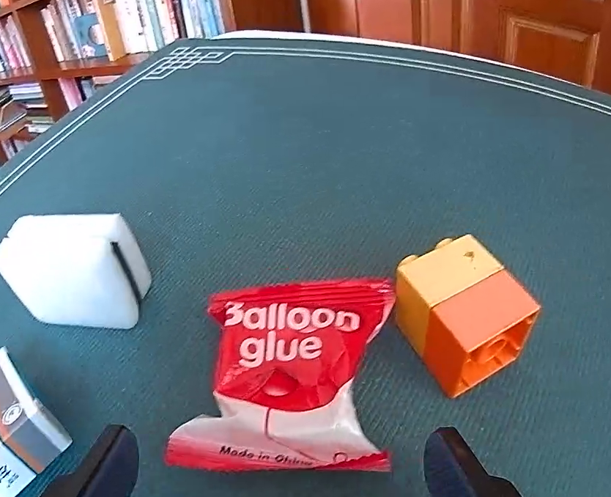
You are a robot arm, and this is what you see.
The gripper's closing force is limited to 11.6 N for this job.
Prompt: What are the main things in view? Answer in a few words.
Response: Glue packet, toy bricks, white block, partly visible box, bookshelves

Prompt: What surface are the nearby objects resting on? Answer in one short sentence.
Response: They are resting on a dark green surface with a pale line border.

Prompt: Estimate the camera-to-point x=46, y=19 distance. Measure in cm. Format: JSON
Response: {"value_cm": 107}

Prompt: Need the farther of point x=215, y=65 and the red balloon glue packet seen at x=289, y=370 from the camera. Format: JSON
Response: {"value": "point x=215, y=65"}

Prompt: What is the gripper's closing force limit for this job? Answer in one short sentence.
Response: The closing force limit is 11.6 N.

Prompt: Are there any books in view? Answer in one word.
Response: Yes

